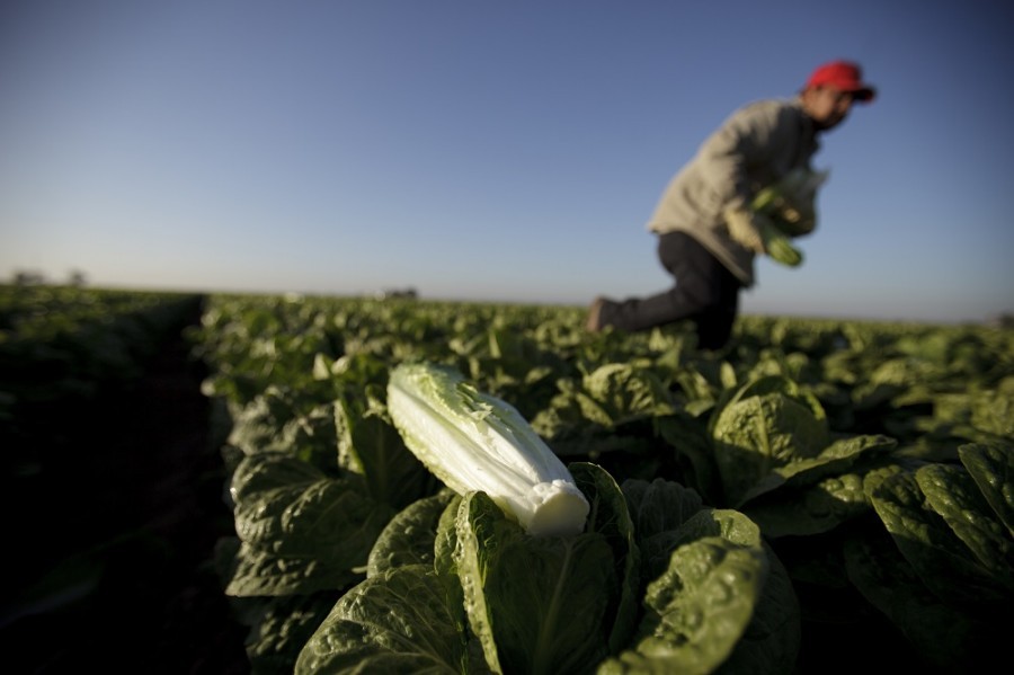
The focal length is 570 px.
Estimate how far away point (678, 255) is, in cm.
202.2
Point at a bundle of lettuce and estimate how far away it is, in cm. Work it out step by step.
Location: (788, 212)
Edges: (773, 259), (802, 167)
Size in the image = sqrt((802 - 773)^2 + (259 - 167)^2) = 96 px
Actual size ≈ 34.7 cm
Distance from the camera = focal length * actual size / size in the image = 570 * 34.7 / 96 = 206.0 cm
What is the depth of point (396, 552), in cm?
72.9
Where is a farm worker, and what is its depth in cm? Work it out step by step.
Location: (725, 212)
Edges: (641, 329), (837, 61)
Size in the image = sqrt((837 - 641)^2 + (329 - 61)^2) = 332 px
Actual size ≈ 114.2 cm
Distance from the camera = focal length * actual size / size in the image = 570 * 114.2 / 332 = 196.1 cm
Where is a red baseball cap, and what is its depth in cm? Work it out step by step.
Location: (843, 79)
Edges: (815, 70), (875, 90)
Size in the image = sqrt((875 - 815)^2 + (90 - 70)^2) = 63 px
Actual size ≈ 21.0 cm
Distance from the camera = focal length * actual size / size in the image = 570 * 21.0 / 63 = 190.0 cm
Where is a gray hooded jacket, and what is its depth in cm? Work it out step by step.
Location: (736, 176)
Edges: (688, 232), (799, 99)
Size in the image = sqrt((799 - 688)^2 + (232 - 99)^2) = 173 px
Actual size ≈ 58.2 cm
Distance from the camera = focal length * actual size / size in the image = 570 * 58.2 / 173 = 191.8 cm
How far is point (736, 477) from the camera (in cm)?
82.5
